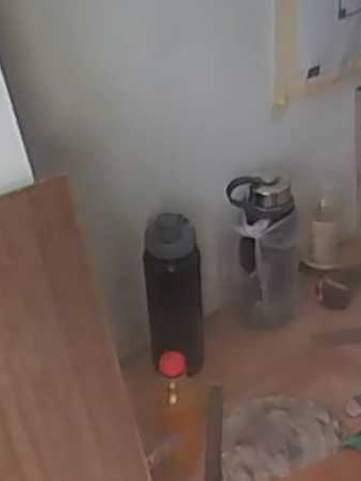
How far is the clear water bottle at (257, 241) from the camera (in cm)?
110.1
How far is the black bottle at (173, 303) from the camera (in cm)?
102.5
